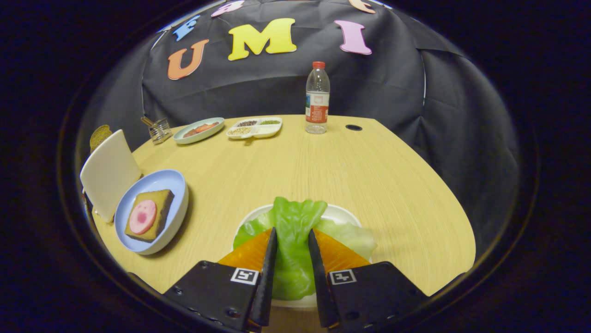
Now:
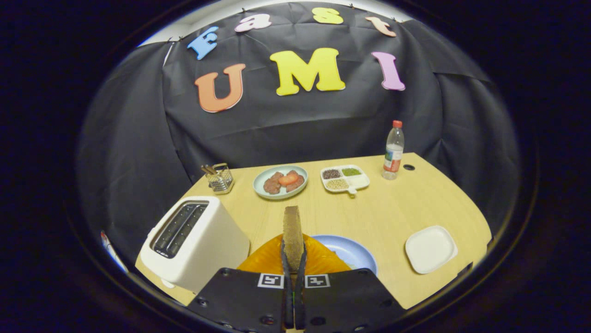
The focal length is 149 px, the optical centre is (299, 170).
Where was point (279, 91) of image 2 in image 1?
[230, 57]
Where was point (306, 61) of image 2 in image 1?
[260, 30]
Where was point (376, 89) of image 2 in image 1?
[333, 51]
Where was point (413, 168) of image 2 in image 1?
[360, 129]
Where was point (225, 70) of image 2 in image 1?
[192, 46]
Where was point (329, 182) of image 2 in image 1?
[236, 130]
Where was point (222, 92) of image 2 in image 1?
[186, 63]
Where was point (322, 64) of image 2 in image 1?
[276, 31]
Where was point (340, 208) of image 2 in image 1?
[225, 152]
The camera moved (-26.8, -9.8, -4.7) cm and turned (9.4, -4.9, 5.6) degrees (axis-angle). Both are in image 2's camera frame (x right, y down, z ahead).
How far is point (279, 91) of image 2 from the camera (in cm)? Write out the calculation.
Match in image 1: (230, 57)
Lens distortion: too large to triangulate
Depth ≈ 65.4 cm
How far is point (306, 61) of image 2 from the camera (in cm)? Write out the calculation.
Match in image 1: (260, 30)
Lens distortion: too large to triangulate
Depth ≈ 56.8 cm
